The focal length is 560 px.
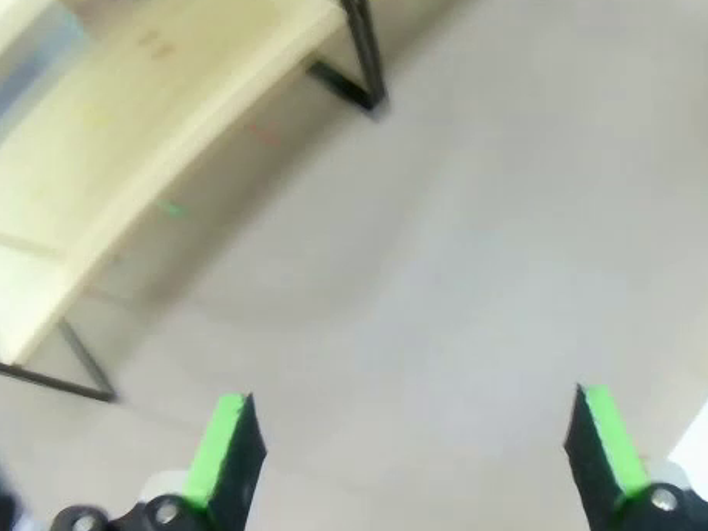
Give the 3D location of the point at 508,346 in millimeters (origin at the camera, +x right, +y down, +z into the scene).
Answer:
(137, 73, 485)

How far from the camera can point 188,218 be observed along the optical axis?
22.73 inches

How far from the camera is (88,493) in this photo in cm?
50.8

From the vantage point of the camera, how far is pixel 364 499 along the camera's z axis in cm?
46.7

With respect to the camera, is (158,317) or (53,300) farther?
(158,317)

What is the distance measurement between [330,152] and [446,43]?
181mm

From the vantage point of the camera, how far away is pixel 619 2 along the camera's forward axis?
0.573 meters

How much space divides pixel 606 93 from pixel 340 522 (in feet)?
1.667

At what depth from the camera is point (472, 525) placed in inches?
17.45

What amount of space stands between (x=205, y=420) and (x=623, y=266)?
0.424m

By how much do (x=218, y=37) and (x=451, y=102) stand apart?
0.253 meters

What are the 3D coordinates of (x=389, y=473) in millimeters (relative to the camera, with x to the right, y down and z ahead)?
(29, 183, 470)

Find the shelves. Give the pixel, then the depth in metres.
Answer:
(110, 81), 0.444 metres

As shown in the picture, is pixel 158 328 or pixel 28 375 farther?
pixel 158 328

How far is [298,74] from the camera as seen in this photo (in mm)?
601

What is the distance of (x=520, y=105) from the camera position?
1.807ft

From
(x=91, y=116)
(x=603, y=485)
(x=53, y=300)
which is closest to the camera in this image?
(x=603, y=485)

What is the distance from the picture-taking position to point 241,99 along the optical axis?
1.346 feet
